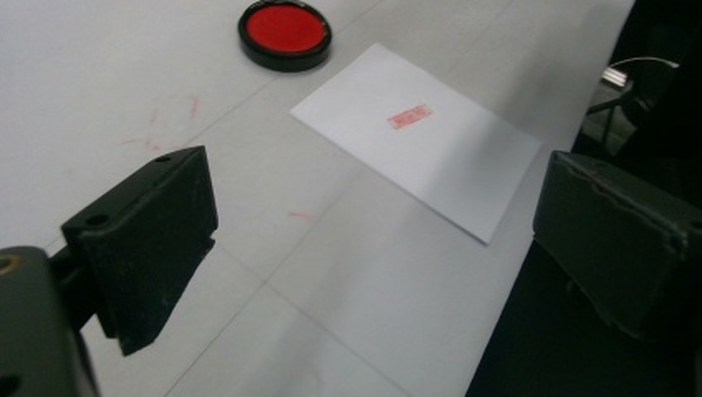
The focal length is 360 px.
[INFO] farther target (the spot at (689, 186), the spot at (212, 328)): The spot at (689, 186)
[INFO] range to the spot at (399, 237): 20.4cm
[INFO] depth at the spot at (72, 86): 22.1cm
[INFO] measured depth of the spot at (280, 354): 16.3cm
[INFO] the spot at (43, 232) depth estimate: 17.3cm
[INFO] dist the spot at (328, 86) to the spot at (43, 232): 18.4cm
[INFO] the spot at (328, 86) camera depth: 25.6cm
